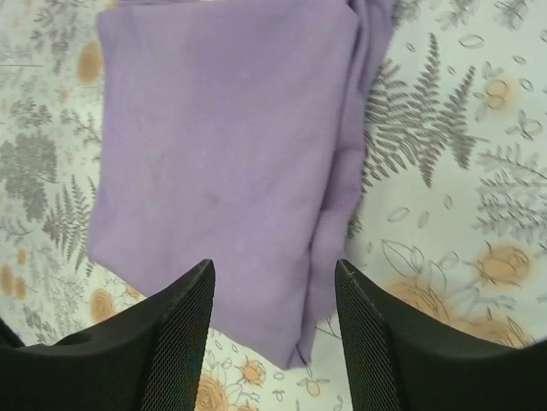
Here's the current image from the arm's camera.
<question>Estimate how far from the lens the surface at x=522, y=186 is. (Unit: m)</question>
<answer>0.175 metres</answer>
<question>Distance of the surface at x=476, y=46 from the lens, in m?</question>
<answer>0.187 metres</answer>
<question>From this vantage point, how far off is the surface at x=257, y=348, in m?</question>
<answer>0.233 metres</answer>
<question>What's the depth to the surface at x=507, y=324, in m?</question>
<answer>0.178 metres</answer>
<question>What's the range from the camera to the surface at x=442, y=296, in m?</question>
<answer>0.194 metres</answer>
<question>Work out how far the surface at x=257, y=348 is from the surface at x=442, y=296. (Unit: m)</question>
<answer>0.111 metres</answer>
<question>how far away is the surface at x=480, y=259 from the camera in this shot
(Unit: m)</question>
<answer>0.185 metres</answer>
